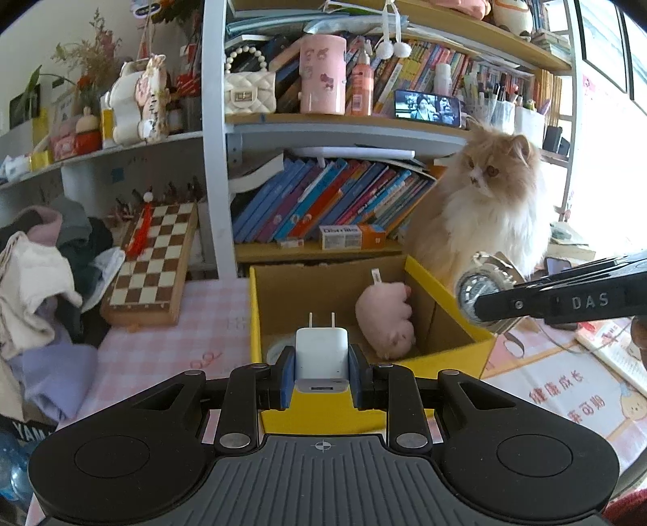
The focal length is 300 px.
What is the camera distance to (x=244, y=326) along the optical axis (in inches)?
18.41

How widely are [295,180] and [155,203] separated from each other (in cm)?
32.0

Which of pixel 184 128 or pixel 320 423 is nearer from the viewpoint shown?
pixel 320 423

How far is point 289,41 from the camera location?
1.503ft

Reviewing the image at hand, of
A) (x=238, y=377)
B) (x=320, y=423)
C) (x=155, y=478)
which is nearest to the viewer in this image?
(x=155, y=478)

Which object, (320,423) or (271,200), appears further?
(271,200)

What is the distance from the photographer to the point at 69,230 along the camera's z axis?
0.41 metres

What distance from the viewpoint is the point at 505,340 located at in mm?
436

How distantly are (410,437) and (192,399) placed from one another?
58 mm

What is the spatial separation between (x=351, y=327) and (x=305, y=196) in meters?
0.32

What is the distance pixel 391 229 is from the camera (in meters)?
0.69

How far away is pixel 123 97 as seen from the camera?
0.35 m

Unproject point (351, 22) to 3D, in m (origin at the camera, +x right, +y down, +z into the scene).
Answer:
(0.054, -0.511, 0.439)

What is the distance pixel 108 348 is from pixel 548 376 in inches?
27.41

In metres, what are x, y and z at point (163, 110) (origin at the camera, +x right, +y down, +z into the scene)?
(-0.322, -0.337, 0.470)

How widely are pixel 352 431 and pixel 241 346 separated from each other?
219mm

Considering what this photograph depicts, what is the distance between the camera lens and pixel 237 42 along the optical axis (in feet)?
1.32

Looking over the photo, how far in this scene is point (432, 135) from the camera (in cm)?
64.5

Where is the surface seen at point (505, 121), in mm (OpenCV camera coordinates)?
(417, -364, 536)

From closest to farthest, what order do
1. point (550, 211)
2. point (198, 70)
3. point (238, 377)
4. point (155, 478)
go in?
1. point (155, 478)
2. point (238, 377)
3. point (550, 211)
4. point (198, 70)

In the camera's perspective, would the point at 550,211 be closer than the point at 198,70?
Yes

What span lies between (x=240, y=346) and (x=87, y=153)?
564mm

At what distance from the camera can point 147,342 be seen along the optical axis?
1.366 ft
